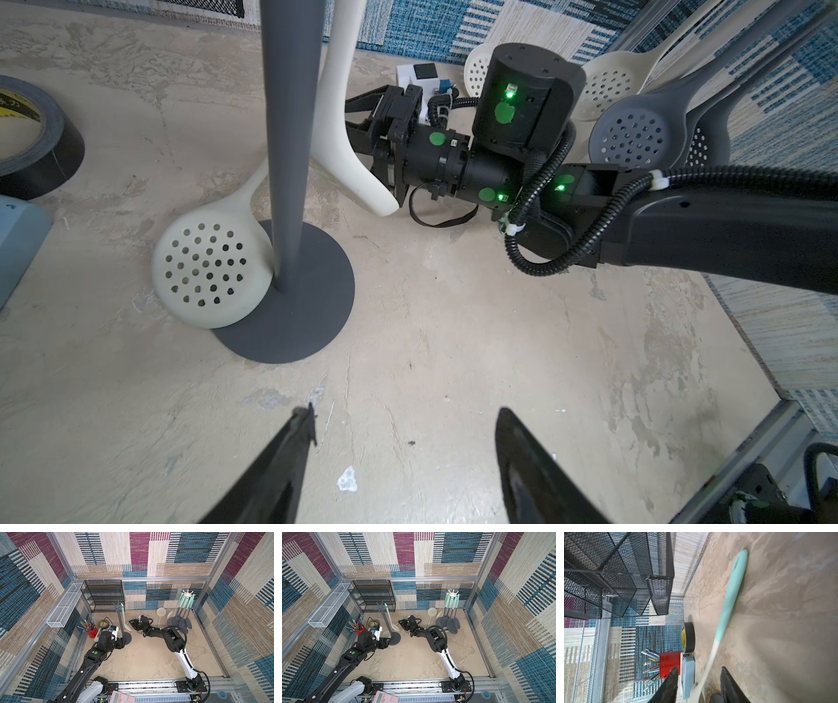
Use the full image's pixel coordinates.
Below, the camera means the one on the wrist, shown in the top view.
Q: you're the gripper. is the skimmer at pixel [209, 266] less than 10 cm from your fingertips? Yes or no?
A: No
